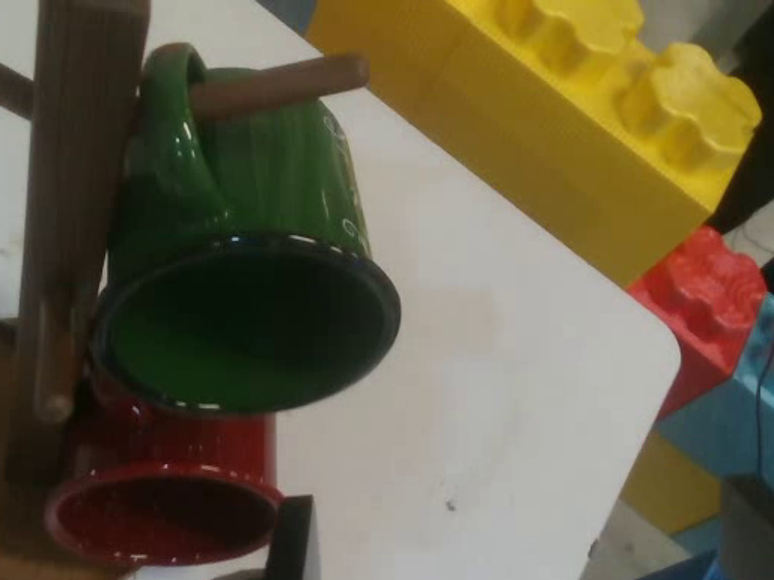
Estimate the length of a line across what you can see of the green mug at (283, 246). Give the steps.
True span ≈ 7.2 cm
Opposite edges: (116, 214), (376, 265)
Apparent span = √((376 − 116)² + (265 − 214)²) = 265 px
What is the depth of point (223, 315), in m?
0.307
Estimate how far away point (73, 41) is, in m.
0.199
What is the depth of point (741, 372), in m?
1.007
